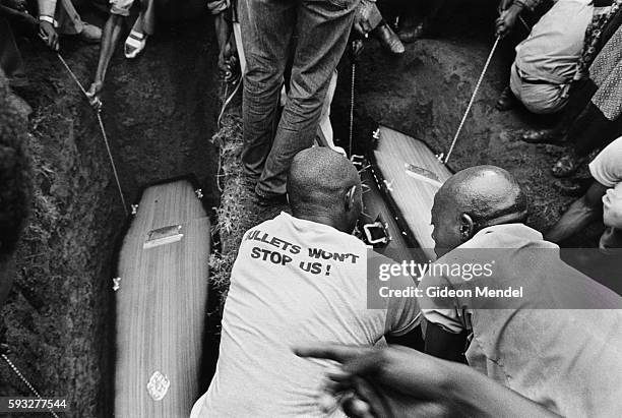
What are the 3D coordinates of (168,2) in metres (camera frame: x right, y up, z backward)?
(-0.97, 1.40, -3.52)

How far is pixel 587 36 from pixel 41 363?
354 cm

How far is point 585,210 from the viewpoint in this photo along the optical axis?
9.75ft

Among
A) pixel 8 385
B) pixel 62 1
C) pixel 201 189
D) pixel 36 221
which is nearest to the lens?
pixel 8 385

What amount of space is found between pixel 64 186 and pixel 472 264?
2.35 metres

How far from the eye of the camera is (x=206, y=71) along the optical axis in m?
3.86

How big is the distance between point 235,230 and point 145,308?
0.63 m

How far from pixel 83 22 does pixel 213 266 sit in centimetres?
206

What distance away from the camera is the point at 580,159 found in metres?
3.49

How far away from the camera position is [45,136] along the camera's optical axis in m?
2.98

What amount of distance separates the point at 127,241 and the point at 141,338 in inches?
32.7

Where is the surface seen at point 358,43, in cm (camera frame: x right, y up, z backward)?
(29, 103, -321)

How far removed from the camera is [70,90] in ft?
10.8

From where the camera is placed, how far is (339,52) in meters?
2.38

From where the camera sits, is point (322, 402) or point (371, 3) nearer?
point (322, 402)

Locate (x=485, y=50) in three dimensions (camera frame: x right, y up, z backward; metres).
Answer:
(1.42, 1.29, -4.22)

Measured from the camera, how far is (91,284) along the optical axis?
9.96 feet

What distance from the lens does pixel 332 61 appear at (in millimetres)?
2377

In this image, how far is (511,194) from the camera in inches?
72.2

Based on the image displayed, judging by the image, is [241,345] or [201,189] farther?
[201,189]

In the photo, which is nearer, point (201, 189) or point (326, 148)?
point (326, 148)

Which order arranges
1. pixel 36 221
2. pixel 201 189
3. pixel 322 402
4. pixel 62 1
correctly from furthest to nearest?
1. pixel 201 189
2. pixel 62 1
3. pixel 36 221
4. pixel 322 402

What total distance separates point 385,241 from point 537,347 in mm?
1398
